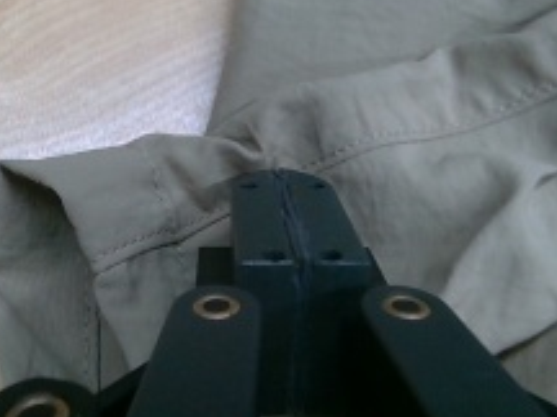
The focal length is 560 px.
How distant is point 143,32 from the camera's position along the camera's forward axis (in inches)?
4.80

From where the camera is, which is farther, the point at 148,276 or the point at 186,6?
the point at 186,6

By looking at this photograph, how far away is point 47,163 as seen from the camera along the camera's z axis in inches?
3.48

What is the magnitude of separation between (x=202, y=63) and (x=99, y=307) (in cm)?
6.1

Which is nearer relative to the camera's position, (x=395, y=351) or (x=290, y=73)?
(x=395, y=351)

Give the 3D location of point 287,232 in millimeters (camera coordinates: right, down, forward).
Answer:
(1, 4, 84)

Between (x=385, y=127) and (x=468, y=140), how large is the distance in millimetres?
18

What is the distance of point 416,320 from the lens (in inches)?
2.80

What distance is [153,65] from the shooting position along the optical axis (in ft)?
0.394

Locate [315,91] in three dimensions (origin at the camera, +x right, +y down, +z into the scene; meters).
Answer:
(0.007, -0.022, 0.105)

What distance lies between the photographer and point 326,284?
7.9cm

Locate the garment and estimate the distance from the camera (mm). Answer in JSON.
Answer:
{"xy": [475, 70], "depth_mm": 121}

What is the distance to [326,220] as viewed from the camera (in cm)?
8.7

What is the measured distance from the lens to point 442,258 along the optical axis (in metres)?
0.101

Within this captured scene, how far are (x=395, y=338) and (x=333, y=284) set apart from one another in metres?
0.014

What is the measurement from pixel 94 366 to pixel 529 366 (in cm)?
7.4

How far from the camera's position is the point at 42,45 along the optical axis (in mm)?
116

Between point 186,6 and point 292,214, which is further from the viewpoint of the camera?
point 186,6
